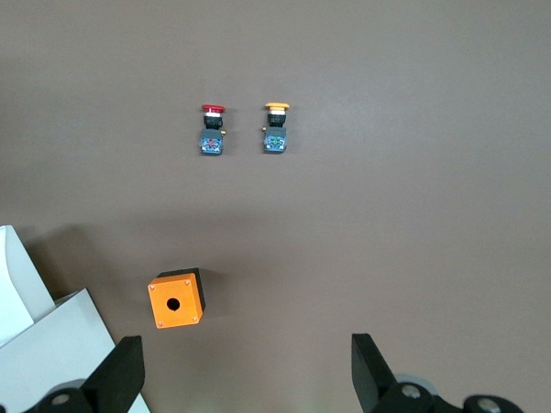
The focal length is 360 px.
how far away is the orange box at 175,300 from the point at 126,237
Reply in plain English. Somewhere around 146 millimetres.
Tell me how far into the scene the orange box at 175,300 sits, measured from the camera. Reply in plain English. Roughly 582 millimetres from the viewpoint.
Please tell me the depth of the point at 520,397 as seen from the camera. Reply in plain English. Close to 663 millimetres.
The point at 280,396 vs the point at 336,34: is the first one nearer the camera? nope
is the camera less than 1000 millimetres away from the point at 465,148 yep
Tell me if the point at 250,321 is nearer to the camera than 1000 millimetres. yep
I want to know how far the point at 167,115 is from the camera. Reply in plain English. Approximately 593 millimetres.
